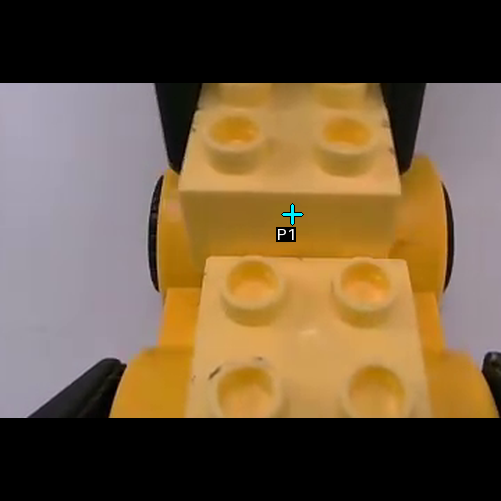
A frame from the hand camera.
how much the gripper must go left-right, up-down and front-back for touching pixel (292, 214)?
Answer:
0.1 centimeters left, 3.2 centimeters up, 0.5 centimeters forward
